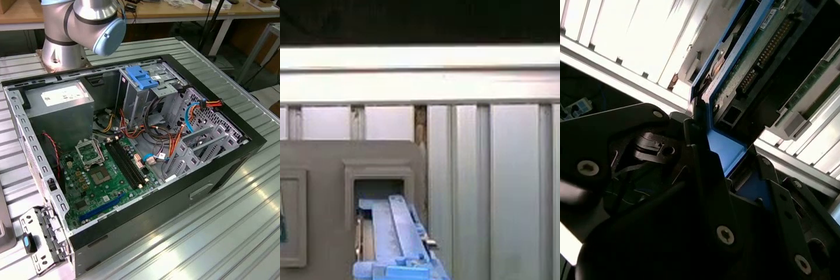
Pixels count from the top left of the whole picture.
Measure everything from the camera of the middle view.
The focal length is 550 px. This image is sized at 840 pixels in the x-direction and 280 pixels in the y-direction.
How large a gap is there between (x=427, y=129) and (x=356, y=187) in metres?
0.06

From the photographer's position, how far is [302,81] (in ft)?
1.12

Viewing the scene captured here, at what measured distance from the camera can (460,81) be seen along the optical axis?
0.35m

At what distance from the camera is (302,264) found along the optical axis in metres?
0.33

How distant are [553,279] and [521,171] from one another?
7.3 centimetres

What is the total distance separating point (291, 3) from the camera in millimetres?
1151

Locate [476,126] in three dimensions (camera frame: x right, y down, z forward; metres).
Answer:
(0.035, -0.009, 0.356)

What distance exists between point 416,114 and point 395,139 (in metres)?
0.02

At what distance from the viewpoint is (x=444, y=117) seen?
35.3 cm

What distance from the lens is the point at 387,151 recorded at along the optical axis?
1.119 ft

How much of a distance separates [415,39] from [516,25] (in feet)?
0.74

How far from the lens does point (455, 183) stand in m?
0.36

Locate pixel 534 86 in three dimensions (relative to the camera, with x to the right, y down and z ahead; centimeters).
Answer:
(7.2, -3.5, 35.8)

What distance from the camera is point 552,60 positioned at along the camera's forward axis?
357mm

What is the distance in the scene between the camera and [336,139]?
344 mm

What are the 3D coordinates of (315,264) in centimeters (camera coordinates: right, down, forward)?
(-6.5, 7.6, 33.8)

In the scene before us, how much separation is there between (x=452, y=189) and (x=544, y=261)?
0.248 feet
